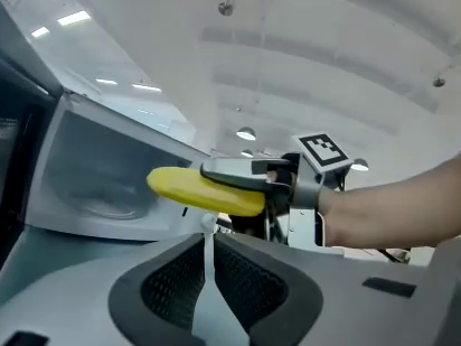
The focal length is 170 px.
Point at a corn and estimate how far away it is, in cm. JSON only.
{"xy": [199, 192], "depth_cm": 19.0}
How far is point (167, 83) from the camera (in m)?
3.042
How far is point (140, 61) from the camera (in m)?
2.229
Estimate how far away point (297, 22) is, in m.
2.272
